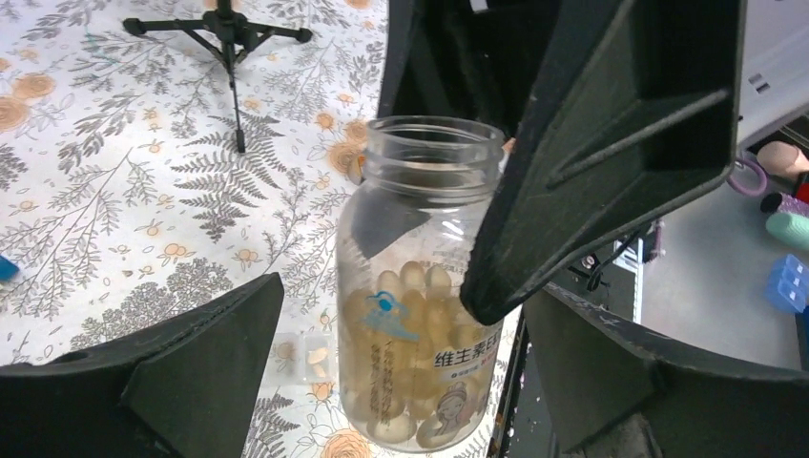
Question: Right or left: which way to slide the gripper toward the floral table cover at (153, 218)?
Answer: left

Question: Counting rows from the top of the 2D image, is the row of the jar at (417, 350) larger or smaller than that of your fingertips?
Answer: larger

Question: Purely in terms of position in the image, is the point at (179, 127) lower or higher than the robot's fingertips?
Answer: higher

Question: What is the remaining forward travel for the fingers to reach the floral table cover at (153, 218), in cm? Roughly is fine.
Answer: 16

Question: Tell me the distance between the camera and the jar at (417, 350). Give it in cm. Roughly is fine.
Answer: 10

